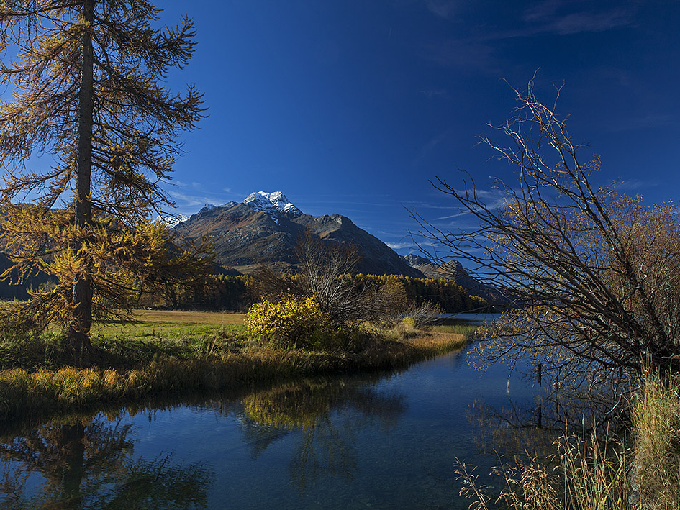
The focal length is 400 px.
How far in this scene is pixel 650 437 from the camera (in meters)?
5.63

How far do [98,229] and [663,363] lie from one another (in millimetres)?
14189

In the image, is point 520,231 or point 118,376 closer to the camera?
point 520,231

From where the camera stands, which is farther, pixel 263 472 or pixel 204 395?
pixel 204 395

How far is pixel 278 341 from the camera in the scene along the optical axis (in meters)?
17.5

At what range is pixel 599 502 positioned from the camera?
12.1ft

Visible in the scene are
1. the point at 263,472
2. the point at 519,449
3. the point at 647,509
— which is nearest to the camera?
the point at 647,509

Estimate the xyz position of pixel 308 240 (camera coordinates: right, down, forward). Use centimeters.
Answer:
(-201, -90, 2574)

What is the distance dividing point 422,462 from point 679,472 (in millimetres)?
4180

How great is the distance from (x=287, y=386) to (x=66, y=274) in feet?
24.5

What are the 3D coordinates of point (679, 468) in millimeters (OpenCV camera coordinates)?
(3910, 2462, 4586)

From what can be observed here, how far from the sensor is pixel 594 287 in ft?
20.9

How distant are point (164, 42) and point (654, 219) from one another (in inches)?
743

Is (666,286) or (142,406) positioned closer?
(666,286)

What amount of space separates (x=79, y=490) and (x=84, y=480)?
0.36 metres

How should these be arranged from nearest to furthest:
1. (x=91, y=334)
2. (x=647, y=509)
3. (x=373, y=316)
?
(x=647, y=509) < (x=91, y=334) < (x=373, y=316)

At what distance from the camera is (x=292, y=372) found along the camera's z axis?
15839 millimetres

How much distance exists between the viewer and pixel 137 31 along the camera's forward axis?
1327cm

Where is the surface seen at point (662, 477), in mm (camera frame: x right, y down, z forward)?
(3674, 2543, 4543)

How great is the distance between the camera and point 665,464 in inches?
198

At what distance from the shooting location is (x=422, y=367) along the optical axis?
1995 cm

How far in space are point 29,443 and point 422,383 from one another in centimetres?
1214

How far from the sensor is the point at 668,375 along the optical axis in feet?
22.7
